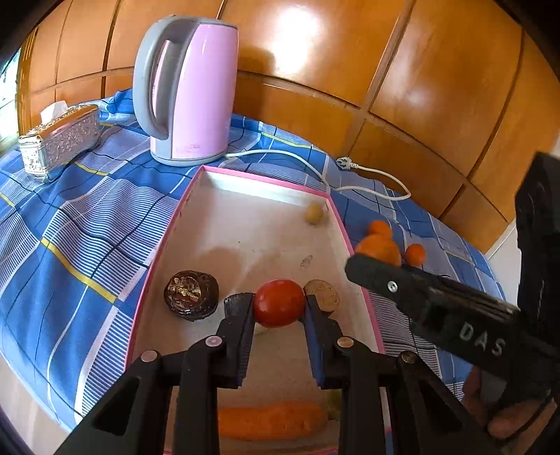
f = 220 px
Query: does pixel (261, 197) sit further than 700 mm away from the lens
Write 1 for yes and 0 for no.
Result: 0
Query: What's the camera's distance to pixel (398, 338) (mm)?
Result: approx. 200 mm
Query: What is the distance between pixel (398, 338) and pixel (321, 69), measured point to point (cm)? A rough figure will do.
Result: approx. 51 cm
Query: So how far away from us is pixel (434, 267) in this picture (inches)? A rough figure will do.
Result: approx. 13 in
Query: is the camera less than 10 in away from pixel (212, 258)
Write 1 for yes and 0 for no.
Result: 1
